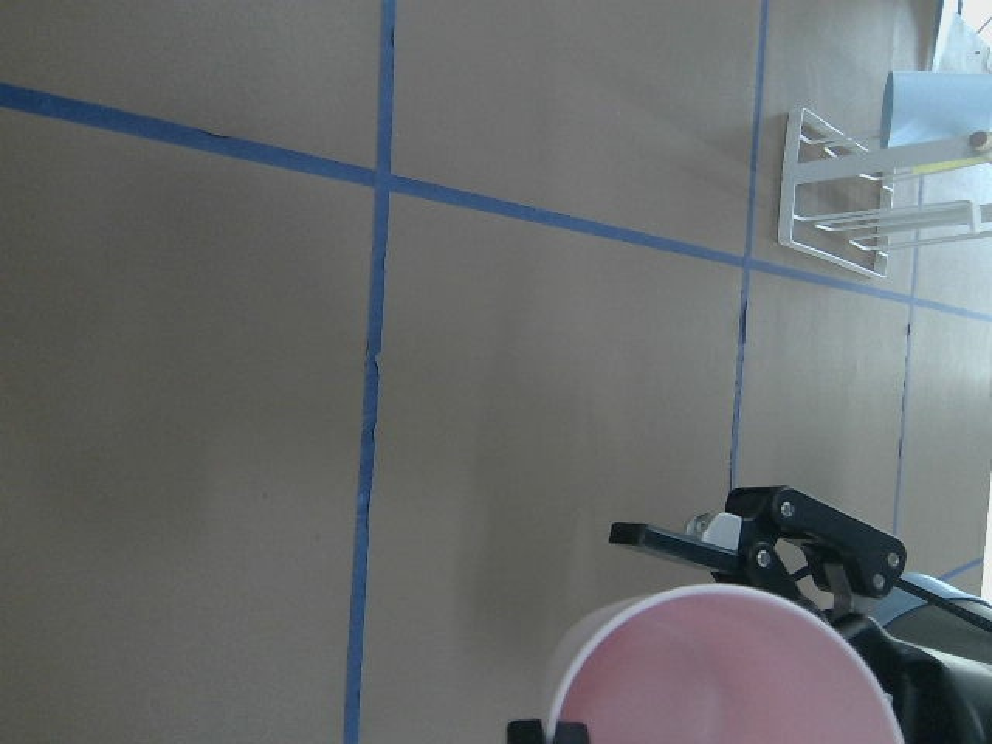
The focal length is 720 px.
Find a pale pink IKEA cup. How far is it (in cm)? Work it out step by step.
Position in the image: (715, 662)
Opposite edges: (552, 664), (864, 664)
Apparent size = 864 - 552 = 312 px
Actual size: about 9.7 cm
Depth = focal length * actual size / apparent size = 720 * 9.7 / 312 = 22.4 cm
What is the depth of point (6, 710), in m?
0.31
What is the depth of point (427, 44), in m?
0.43
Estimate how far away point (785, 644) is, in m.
0.23
